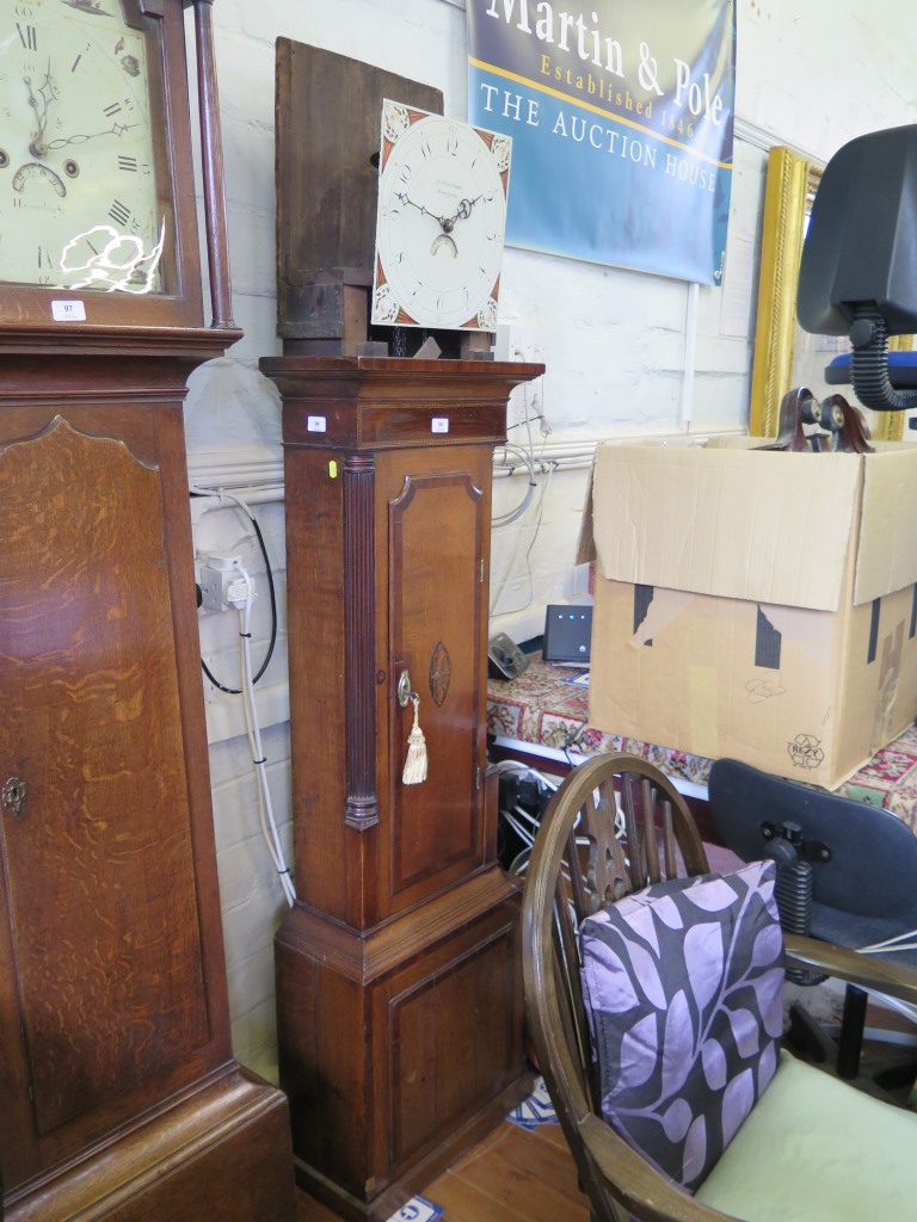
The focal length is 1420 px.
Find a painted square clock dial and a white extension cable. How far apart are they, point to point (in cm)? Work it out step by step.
Painted square clock dial: at (438, 221), depth ~ 252.6 cm
White extension cable: at (256, 741), depth ~ 274.7 cm
Difference in the image plane ~ 100.7 cm
Depth difference = 274.7 - 252.6 = 22.1 cm
Total distance = sqrt(difference in the image plane**2 + depth difference**2) = sqrt(100.7**2 + 22.1**2) = 103.1 cm
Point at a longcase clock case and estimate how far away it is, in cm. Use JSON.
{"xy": [354, 808], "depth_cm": 262.8}
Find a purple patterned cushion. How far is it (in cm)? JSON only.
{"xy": [685, 1013], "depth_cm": 218.1}
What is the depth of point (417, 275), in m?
2.516
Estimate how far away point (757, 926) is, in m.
2.342
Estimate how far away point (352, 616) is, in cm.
255.9
